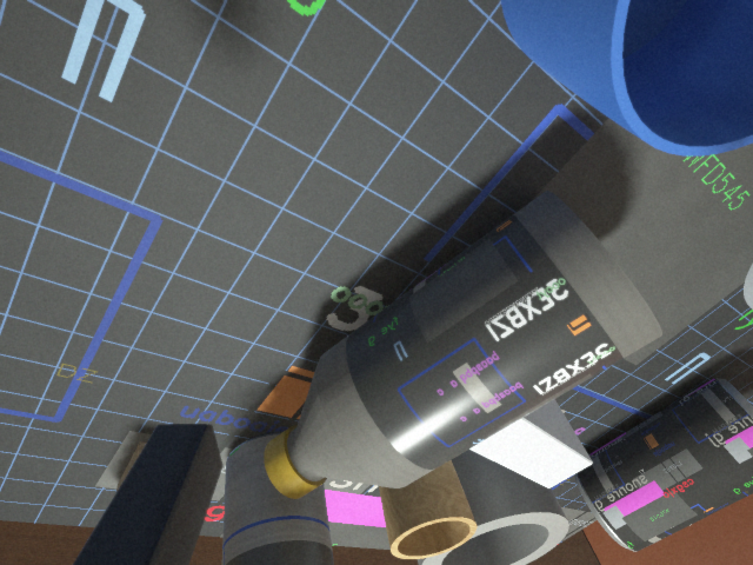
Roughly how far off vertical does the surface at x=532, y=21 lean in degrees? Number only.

3

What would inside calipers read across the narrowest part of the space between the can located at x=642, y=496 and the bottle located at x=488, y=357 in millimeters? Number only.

161

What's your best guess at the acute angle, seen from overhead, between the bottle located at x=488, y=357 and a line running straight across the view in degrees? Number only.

38

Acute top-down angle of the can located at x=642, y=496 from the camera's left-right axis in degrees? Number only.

46

